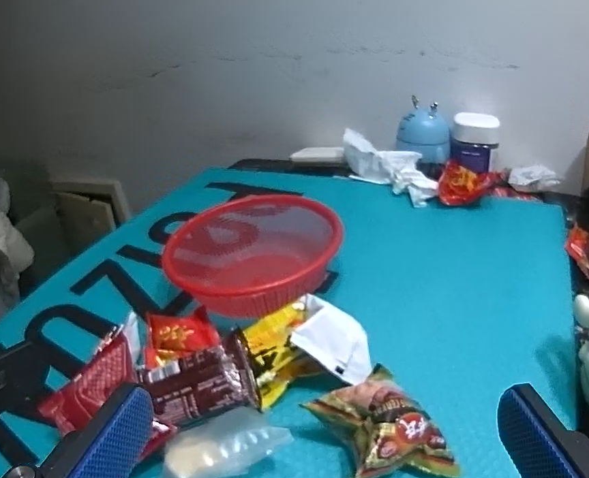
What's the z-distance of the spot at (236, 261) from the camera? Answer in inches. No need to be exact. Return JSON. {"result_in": 19}
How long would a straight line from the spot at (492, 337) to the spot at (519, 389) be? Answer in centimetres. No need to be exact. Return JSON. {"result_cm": 26}
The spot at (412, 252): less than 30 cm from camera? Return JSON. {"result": false}
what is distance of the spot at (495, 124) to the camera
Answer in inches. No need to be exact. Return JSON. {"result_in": 21}
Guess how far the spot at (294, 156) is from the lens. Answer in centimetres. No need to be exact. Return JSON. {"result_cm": 70}
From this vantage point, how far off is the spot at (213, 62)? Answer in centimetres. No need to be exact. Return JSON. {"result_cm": 75}
